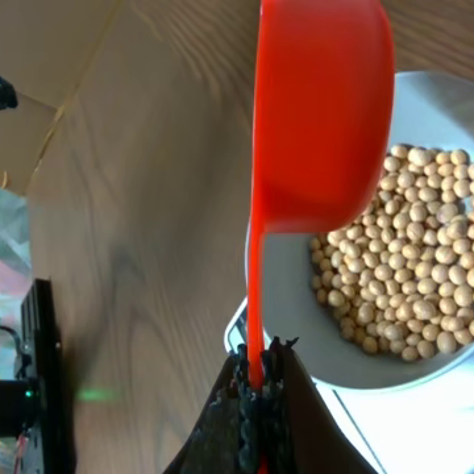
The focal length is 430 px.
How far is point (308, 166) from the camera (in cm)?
9.3
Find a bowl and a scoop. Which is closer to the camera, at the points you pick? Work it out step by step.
Bowl: at (448, 117), depth ~ 17.1 cm
Scoop: at (325, 48), depth ~ 8.9 cm
Depths: 8.9 < 17.1
Answer: scoop
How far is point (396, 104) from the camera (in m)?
0.174
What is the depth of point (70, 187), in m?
0.703
